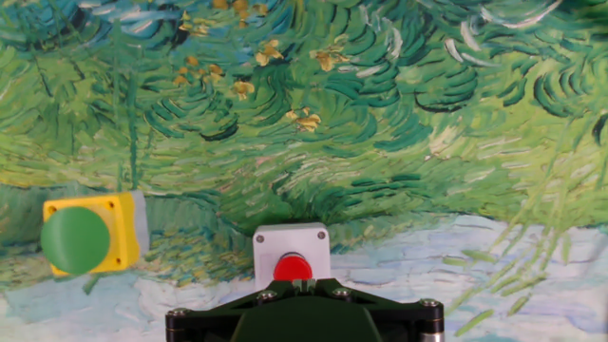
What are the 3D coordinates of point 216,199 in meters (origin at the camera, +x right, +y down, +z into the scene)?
(-0.101, 0.025, 0.470)

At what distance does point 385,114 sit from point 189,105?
0.212m

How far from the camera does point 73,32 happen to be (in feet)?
1.481

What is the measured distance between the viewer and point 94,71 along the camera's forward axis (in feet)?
1.495

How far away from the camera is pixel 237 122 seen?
18.32 inches

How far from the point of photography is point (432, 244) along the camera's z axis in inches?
18.92

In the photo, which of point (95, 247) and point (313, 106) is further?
point (313, 106)

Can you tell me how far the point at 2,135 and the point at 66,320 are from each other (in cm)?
21.2

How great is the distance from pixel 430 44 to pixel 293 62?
0.150 m

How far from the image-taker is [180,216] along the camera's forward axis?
0.470 metres

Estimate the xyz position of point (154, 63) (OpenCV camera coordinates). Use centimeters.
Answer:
(-16.3, -12.1, 45.7)

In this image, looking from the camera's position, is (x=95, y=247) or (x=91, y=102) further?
(x=91, y=102)

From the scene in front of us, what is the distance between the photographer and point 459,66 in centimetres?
46.9

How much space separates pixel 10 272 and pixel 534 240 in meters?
0.580

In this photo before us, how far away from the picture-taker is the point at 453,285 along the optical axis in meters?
0.484

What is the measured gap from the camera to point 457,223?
0.480 meters

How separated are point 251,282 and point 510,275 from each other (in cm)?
29.1

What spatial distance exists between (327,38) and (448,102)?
150mm

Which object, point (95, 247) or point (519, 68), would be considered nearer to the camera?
point (95, 247)

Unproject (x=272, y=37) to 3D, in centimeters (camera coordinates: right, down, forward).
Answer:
(-3.8, -14.9, 45.9)

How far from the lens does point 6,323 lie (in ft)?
1.547
